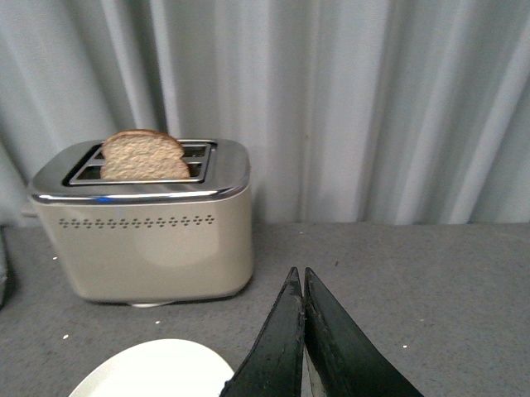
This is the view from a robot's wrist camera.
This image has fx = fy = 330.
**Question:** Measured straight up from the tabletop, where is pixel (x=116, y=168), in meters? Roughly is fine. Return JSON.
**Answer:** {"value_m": 0.19}

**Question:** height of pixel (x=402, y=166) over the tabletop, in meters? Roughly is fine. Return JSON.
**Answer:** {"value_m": 0.11}

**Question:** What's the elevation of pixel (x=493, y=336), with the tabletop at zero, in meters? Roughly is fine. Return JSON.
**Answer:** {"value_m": 0.00}

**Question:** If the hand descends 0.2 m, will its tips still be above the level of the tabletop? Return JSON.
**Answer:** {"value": true}

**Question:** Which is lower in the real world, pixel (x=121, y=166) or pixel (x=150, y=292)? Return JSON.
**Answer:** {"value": "pixel (x=150, y=292)"}

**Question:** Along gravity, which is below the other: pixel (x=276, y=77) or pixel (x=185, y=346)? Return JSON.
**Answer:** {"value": "pixel (x=185, y=346)"}

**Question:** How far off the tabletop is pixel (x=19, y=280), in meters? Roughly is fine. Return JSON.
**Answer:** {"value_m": 0.00}

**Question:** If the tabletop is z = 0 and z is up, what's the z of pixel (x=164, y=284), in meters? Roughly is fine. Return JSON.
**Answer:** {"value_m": 0.05}

